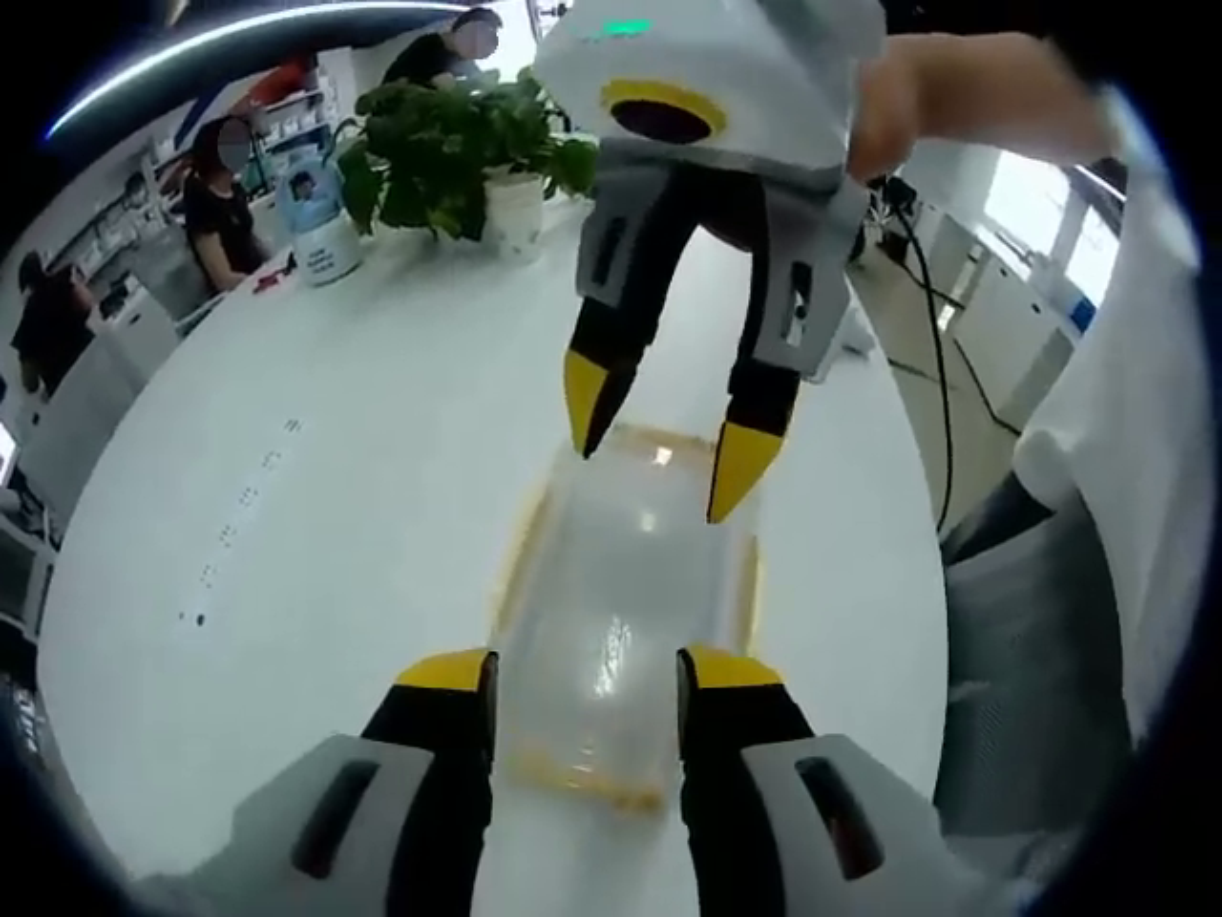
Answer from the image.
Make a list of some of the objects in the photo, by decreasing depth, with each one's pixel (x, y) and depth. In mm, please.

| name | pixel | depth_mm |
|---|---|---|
| green potted plant | [432, 159] | 336 |
| clear plastic tray | [619, 566] | 246 |

